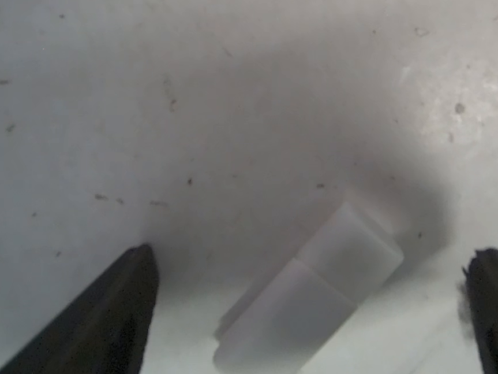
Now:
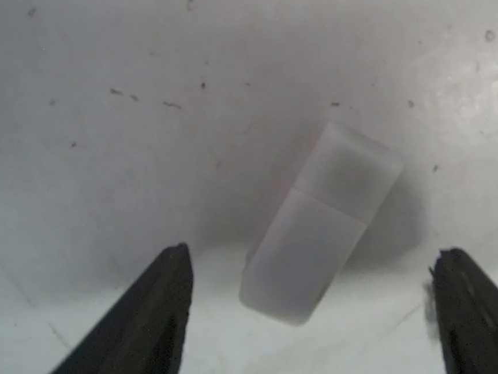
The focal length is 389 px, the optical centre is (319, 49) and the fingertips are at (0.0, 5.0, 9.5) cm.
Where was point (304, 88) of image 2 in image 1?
[289, 173]
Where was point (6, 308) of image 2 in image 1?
out of view
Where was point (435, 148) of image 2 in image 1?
[418, 216]
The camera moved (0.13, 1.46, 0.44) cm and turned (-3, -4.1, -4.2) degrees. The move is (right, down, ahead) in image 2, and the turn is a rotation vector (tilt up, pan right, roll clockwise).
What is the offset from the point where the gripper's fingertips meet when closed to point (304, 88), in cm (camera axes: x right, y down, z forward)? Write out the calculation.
Same point in image 1: (289, 173)
Lens distortion: small, but non-square pixels can throw off triangulation
Depth by eye ≈ 9.3 cm
Right of the camera = (x - centre x) · depth / focal length = (304 - 319) · 9.3 / 389 = -0.4 cm
Down from the camera = (y - centre y) · depth / focal length = (88 - 49) · 9.3 / 389 = 0.9 cm
Offset = (right, down, depth) - fingertips = (-0.4, 0.9, 9.3) - (0.0, 5.0, 9.5) = (-0.4, -4.1, -0.2) cm
Is that point where the fingertips would close? no
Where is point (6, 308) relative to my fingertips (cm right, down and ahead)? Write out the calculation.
Same point in image 1: out of view, so can't triangulate
Depth by eye ≈ 10.6 cm
Right of the camera ≈ -8.5 cm
Down from the camera ≈ 6.6 cm
Offset = (right, down, depth) - fingertips = (-8.5, 6.6, 10.6) - (0.0, 5.0, 9.5) = (-8.5, 1.6, 1.1) cm
Is that point where the fingertips would close? no
